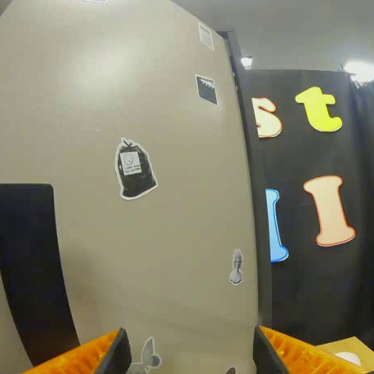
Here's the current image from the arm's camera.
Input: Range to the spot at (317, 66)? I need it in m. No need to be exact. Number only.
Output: 1.21
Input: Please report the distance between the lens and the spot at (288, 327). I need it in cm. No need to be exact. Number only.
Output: 76
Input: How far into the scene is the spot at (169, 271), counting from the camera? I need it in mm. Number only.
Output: 218
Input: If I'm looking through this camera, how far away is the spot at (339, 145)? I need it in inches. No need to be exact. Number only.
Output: 39
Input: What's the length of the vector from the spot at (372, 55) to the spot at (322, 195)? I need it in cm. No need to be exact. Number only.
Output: 130
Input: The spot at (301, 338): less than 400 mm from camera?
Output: no
